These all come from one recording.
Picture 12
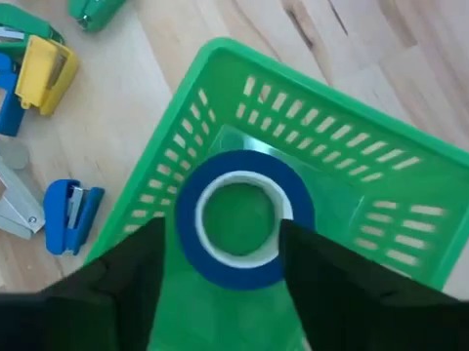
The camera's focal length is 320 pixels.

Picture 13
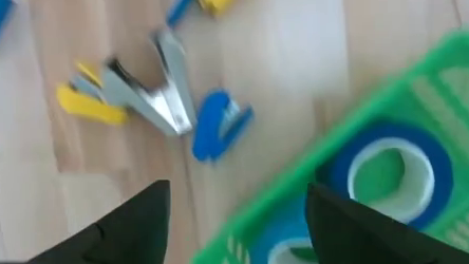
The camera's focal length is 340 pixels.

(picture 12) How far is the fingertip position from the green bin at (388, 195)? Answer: 85 mm
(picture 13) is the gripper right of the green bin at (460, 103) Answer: no
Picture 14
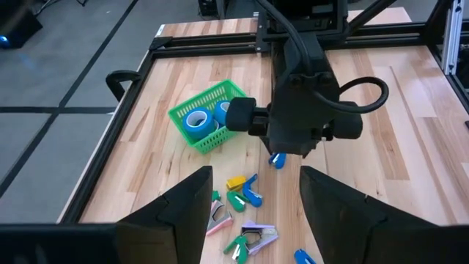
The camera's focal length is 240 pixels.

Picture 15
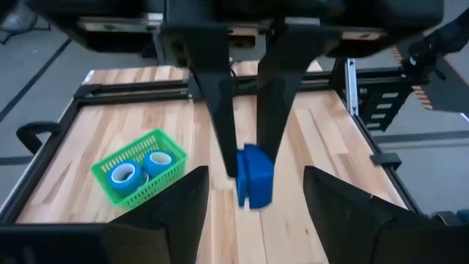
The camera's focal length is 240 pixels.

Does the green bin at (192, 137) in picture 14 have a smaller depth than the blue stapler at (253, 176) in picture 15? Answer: no
